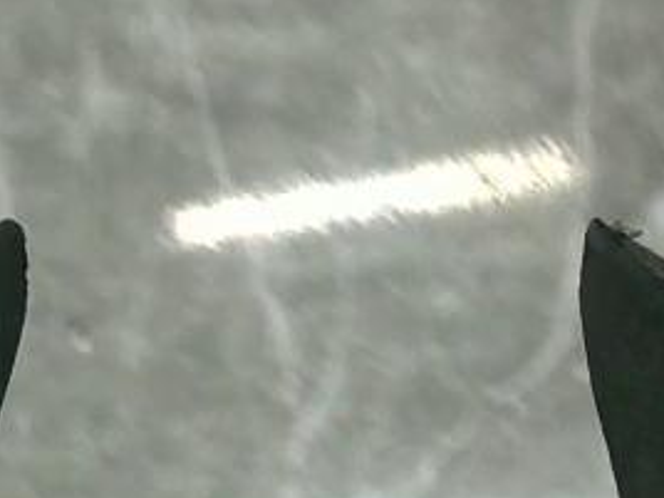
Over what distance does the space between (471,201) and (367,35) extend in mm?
68

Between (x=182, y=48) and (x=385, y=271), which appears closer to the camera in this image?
(x=385, y=271)

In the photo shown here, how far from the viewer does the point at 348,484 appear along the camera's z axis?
352 millimetres

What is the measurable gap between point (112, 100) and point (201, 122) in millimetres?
43

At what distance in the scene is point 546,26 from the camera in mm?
308

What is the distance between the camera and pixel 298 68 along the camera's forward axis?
0.348 m

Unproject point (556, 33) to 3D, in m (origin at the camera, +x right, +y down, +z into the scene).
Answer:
(0.072, -0.069, 0.307)

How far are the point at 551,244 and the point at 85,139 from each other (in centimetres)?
19.1

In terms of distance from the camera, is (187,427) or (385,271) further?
(187,427)

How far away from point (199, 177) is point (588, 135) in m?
0.146

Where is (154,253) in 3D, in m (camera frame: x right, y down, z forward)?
(-0.069, 0.001, 0.381)

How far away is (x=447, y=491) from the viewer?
0.336 meters

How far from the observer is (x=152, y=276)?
38.2cm

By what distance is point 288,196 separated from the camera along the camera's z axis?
0.353m

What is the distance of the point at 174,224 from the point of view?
37.6 centimetres

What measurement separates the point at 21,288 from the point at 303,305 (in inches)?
8.13

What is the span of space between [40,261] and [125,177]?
56 mm

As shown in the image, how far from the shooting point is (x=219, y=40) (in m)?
0.361

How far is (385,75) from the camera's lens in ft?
1.093

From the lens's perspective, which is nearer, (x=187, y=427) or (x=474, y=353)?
(x=474, y=353)

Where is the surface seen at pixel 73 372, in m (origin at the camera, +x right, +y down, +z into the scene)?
(-0.105, 0.049, 0.403)
